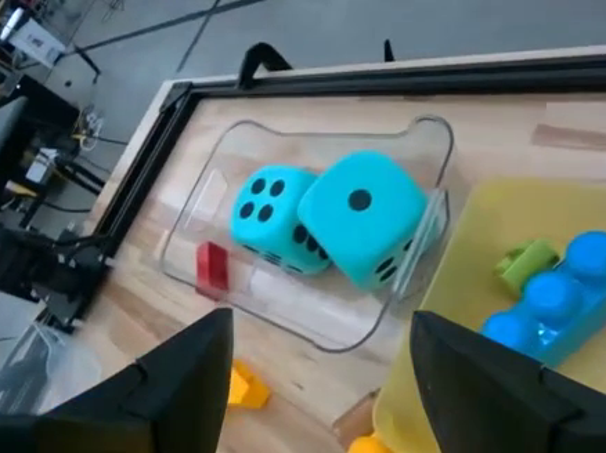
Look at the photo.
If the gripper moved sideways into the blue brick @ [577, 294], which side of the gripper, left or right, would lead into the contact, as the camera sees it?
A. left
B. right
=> B
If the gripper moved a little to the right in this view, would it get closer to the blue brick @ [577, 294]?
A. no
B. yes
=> B
